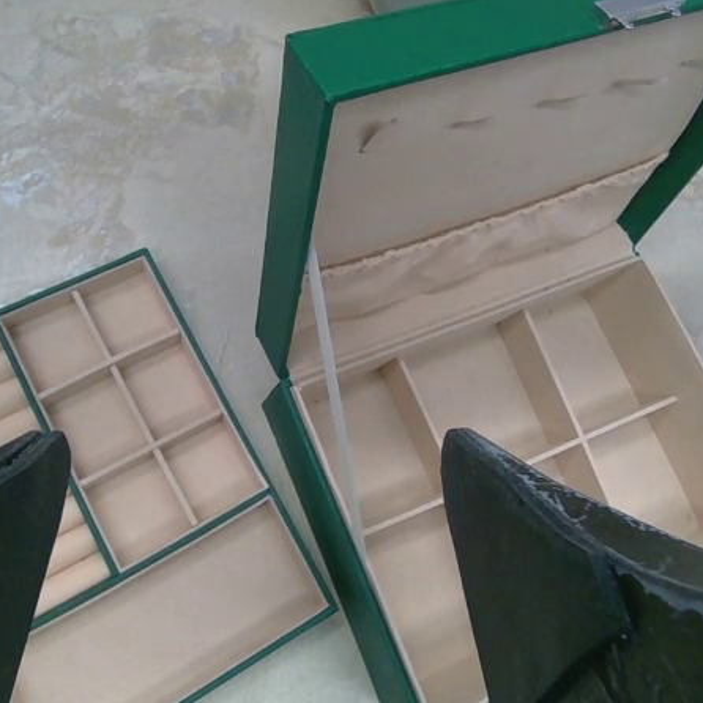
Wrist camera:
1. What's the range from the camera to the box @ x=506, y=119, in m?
I'd estimate 0.259 m.
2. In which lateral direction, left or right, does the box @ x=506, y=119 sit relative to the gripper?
right
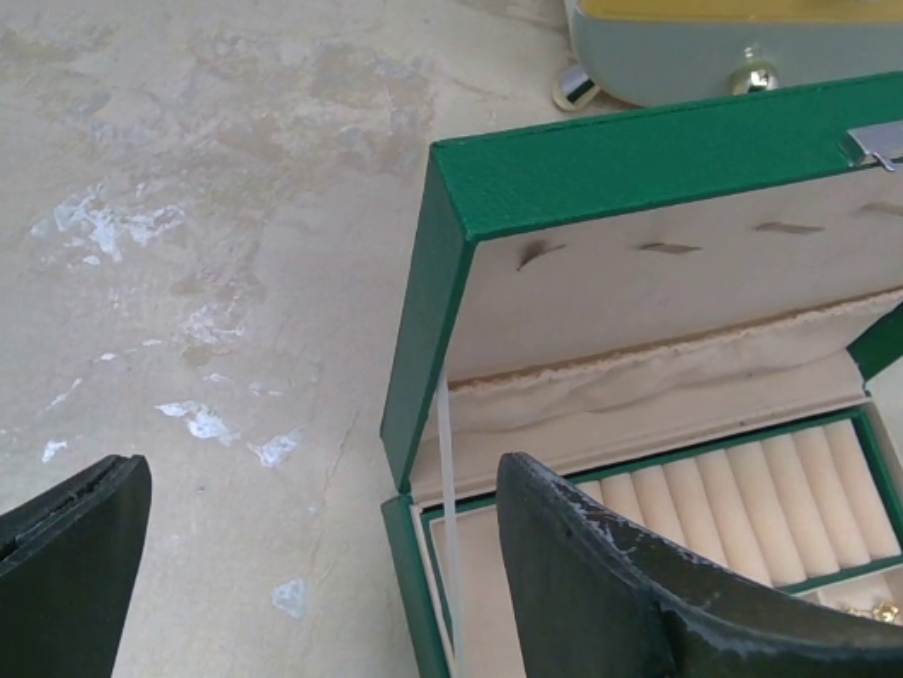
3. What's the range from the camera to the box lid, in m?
I'd estimate 0.214 m.
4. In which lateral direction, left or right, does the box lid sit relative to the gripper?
right
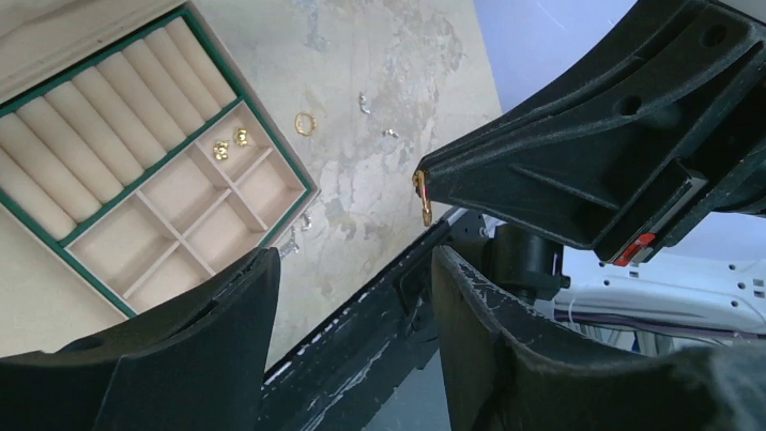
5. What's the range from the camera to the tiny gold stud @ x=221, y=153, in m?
I'd estimate 0.319 m.
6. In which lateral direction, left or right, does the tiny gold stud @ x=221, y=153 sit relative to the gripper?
left
